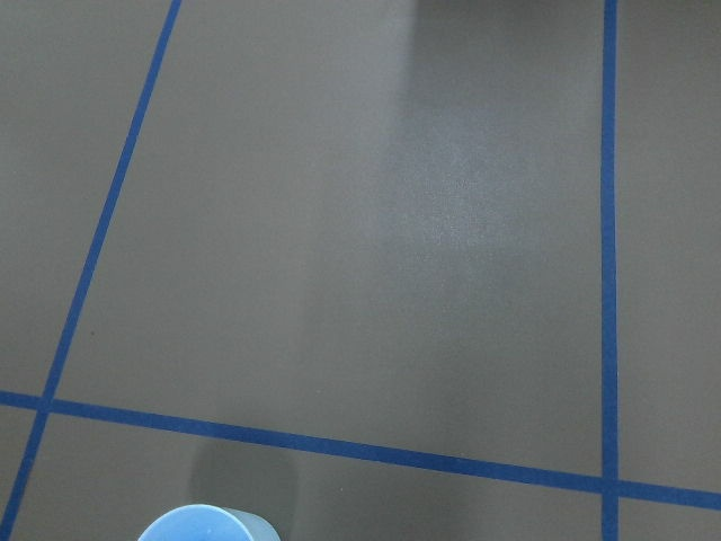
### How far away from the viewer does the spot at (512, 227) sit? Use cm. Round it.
Roughly 39 cm from the viewpoint.

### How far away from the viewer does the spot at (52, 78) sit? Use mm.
It's 485 mm away.

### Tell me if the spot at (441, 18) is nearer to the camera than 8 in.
No.

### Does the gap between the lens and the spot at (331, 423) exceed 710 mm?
No.

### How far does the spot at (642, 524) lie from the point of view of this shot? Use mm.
320 mm or so.

